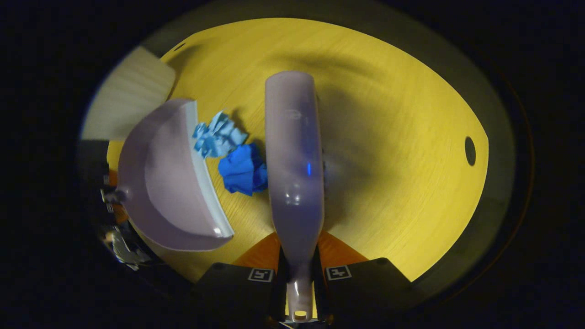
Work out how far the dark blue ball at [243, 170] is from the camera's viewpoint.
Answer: About 0.125 m.
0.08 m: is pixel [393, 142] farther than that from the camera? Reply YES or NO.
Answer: YES.
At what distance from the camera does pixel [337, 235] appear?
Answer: Maybe 0.136 m.
